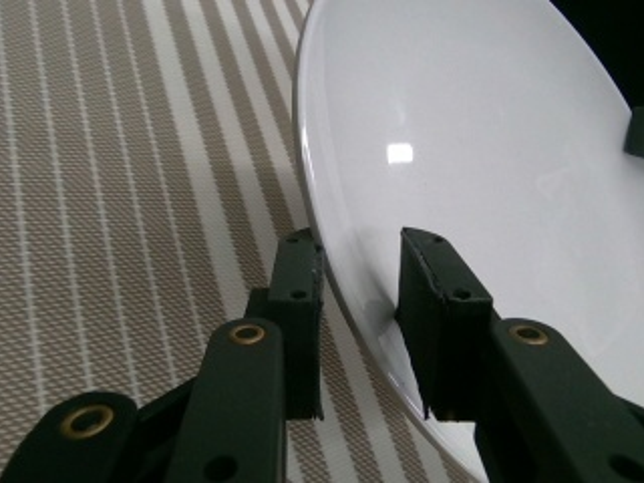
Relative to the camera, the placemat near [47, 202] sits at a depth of 6.1 inches.
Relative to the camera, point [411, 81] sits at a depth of 5.8 inches.
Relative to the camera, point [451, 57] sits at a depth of 6.5 inches.
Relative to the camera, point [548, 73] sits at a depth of 7.7 inches.
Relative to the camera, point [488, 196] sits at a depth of 6.5 inches.
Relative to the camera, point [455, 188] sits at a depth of 6.2 inches.
